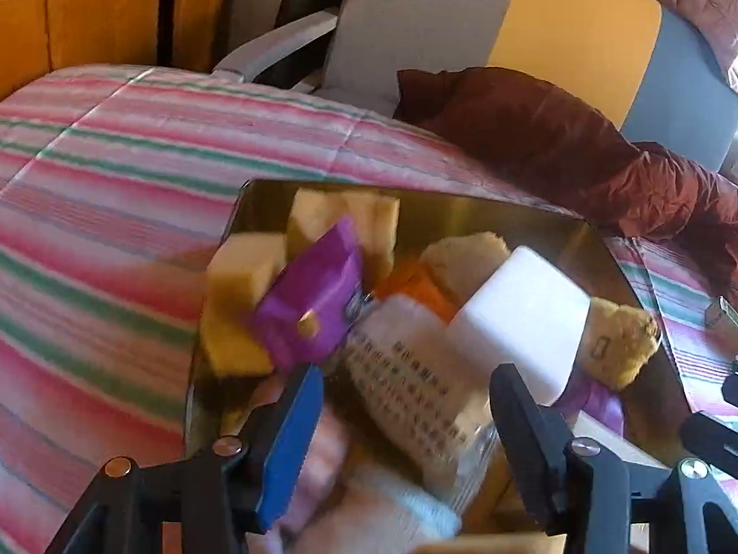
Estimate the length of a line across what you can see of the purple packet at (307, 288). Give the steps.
Real size ~ 4.0 cm
Endpoints: (287, 264), (346, 332)
Size in pixels = sqrt((346 - 287)**2 + (332 - 264)**2) = 90 px
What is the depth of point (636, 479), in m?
0.067
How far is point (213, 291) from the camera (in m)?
0.152
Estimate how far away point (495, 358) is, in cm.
15.6
